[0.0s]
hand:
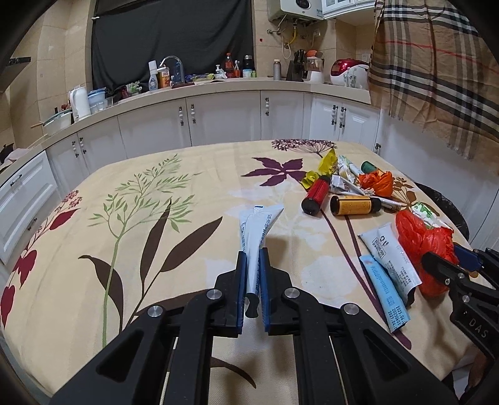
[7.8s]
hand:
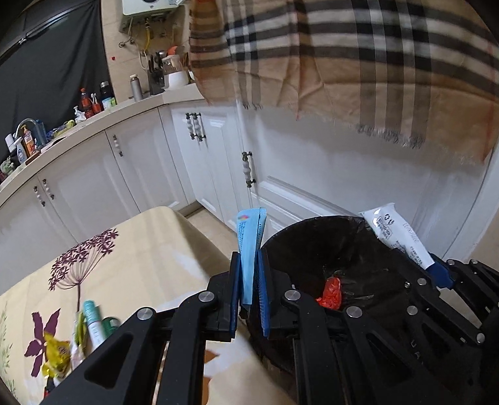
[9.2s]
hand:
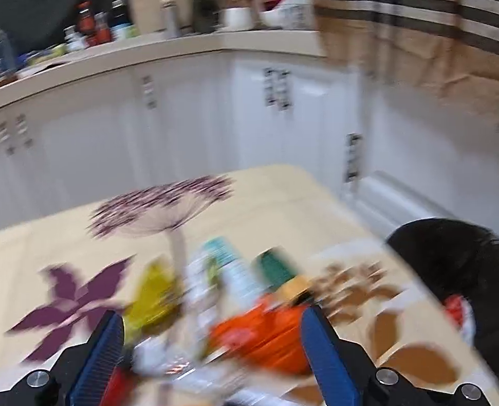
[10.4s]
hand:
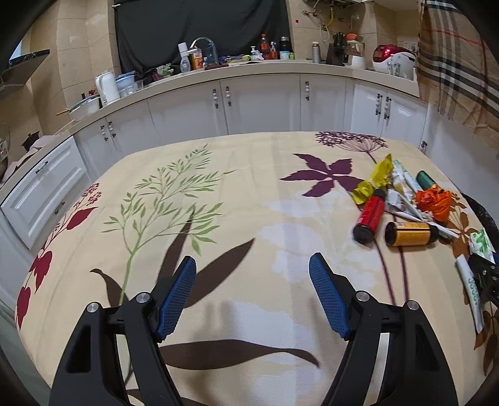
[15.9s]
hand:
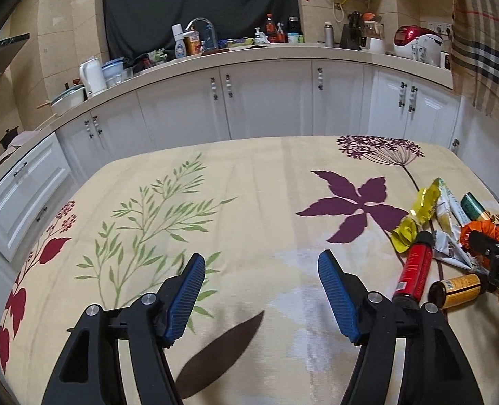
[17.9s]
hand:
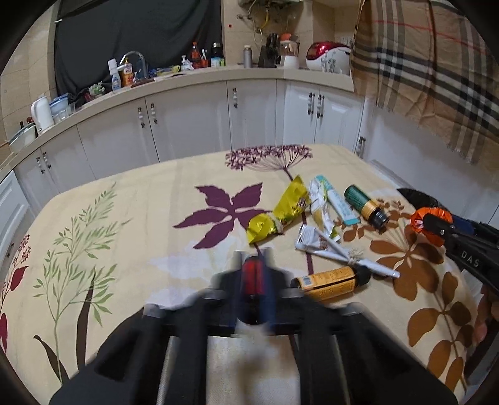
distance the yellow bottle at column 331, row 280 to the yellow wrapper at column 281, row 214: 8.8 centimetres
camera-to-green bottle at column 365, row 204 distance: 20.6 centimetres
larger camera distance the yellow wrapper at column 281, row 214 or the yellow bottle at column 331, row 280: the yellow wrapper
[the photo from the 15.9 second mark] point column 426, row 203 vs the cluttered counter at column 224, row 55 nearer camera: point column 426, row 203
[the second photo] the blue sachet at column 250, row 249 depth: 11.5 centimetres
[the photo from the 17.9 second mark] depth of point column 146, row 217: 22.4 centimetres
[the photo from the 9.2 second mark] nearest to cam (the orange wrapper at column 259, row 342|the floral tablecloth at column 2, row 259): the orange wrapper
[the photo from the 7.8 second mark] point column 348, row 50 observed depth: 18.7 centimetres
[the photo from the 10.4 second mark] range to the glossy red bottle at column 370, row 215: 15.7 centimetres
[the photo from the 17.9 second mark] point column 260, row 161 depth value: 32.1 centimetres
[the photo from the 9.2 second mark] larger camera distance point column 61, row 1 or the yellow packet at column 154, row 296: point column 61, row 1
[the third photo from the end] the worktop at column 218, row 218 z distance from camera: 20.5 centimetres
